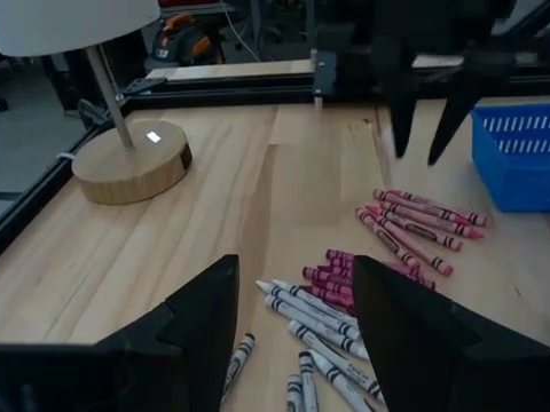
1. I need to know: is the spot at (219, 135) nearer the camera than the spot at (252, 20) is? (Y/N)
Y
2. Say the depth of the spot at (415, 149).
439 millimeters
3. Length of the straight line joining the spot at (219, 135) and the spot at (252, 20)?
2529 millimeters
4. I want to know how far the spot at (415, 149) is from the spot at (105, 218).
360 millimeters
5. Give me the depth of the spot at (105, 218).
398 millimeters
